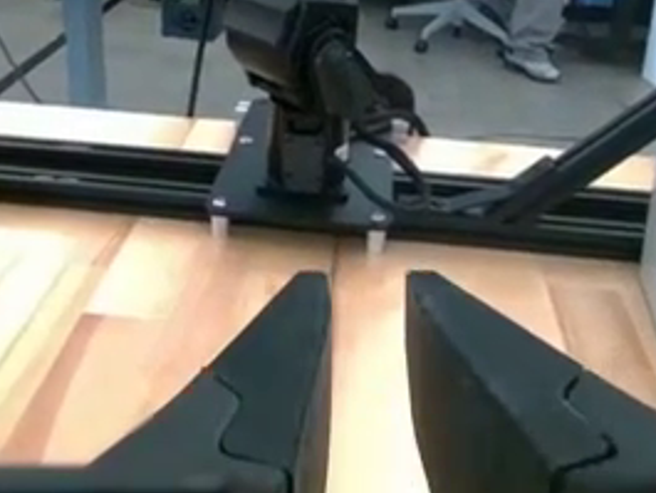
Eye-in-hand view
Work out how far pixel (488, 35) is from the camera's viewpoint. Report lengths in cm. 360.2 centimetres.
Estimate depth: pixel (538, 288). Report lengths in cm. 52.1 centimetres.
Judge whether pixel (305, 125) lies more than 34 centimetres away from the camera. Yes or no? Yes.
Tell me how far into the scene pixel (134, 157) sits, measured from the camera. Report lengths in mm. 602 millimetres.
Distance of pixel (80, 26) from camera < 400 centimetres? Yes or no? Yes.
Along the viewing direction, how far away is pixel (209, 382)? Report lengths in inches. 2.9 inches.
